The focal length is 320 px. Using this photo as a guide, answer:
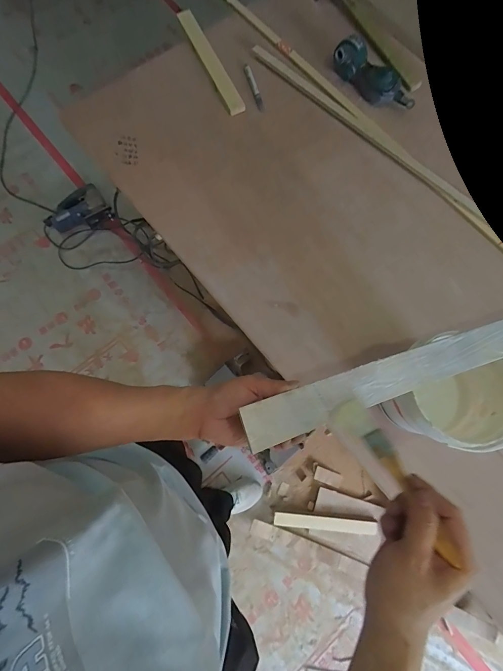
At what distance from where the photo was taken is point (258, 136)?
0.725 metres

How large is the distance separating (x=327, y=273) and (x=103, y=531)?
1.932 feet

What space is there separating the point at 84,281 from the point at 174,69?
99.1 centimetres

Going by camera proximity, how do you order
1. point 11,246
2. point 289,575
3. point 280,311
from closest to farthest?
point 280,311
point 289,575
point 11,246

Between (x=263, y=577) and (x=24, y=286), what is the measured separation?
1.526 metres

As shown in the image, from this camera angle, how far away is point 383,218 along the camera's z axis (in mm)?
674

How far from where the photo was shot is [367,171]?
2.237 ft

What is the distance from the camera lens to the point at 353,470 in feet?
4.077

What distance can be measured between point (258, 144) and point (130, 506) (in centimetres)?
74.1

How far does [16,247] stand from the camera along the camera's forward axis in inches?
55.29

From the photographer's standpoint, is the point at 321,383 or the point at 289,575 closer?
the point at 321,383

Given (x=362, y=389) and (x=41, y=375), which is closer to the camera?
(x=41, y=375)

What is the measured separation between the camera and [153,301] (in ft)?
4.689

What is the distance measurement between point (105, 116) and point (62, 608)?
1535mm

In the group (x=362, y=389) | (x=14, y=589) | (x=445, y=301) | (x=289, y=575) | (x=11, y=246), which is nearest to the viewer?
(x=14, y=589)

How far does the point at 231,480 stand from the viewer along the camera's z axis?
1245 millimetres

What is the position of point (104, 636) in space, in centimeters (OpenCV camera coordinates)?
(-9.4, 19.2, 20.4)

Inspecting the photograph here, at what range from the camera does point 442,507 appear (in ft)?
0.970

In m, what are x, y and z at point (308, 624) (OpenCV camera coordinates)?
(0.203, 1.020, 1.128)

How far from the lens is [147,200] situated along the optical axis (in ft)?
2.271

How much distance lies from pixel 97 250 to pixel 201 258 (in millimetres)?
1046

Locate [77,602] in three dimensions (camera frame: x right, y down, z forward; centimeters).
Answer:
(-10.8, 16.5, 19.8)
